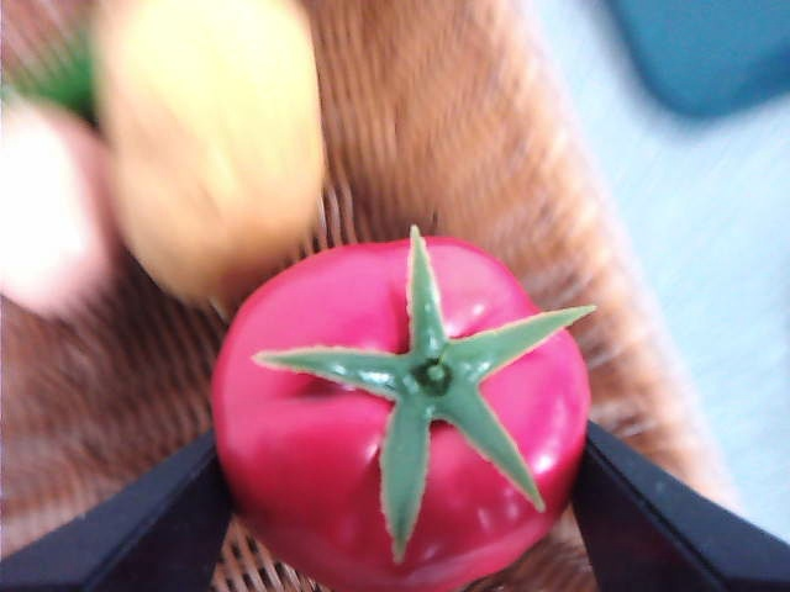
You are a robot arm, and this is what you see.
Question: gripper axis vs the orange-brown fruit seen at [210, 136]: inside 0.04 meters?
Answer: No.

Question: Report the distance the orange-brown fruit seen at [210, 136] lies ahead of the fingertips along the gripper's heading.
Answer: 4.1 centimeters.

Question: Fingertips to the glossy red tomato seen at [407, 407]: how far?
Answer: 1.9 centimeters.

